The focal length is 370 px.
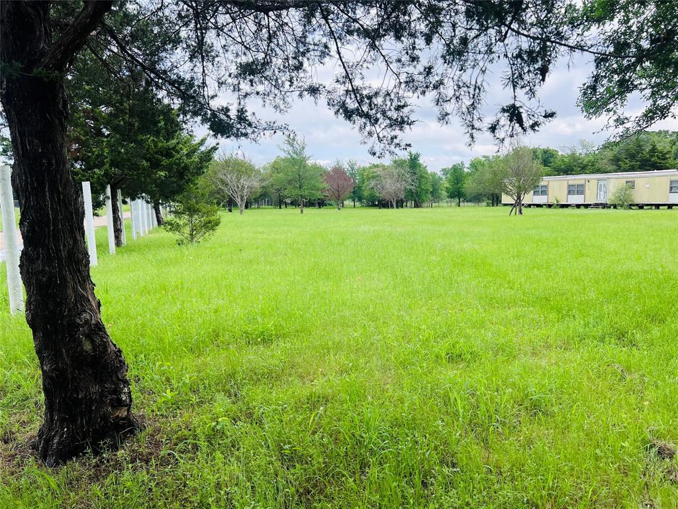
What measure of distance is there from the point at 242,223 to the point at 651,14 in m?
21.0

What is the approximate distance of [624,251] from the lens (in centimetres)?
859

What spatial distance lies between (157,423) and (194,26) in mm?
2808

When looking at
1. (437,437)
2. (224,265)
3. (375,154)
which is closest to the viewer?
(437,437)

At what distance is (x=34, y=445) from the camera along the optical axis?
222 cm

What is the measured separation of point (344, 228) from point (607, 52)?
15577 millimetres

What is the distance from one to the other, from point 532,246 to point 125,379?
397 inches

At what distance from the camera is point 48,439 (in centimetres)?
212

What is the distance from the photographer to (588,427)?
89.4 inches

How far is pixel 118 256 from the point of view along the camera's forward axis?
29.5 feet

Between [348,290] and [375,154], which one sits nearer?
[375,154]

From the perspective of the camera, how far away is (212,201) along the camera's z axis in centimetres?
1188

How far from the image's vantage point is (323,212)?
130 feet

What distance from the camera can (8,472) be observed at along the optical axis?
2047 mm

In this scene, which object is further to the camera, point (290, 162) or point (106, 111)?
point (290, 162)

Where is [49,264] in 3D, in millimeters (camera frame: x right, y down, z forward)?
(-1460, 52, 1886)

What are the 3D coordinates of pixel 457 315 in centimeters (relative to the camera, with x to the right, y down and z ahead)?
(140, 72, 442)

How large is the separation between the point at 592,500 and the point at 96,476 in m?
2.53

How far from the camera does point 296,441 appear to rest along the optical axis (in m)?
2.22

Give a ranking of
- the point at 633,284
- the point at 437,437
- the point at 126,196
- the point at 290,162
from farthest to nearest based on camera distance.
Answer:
the point at 290,162 > the point at 126,196 > the point at 633,284 > the point at 437,437

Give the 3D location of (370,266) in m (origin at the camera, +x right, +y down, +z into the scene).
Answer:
(0.64, 0.25, 7.55)

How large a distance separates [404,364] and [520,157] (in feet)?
92.7
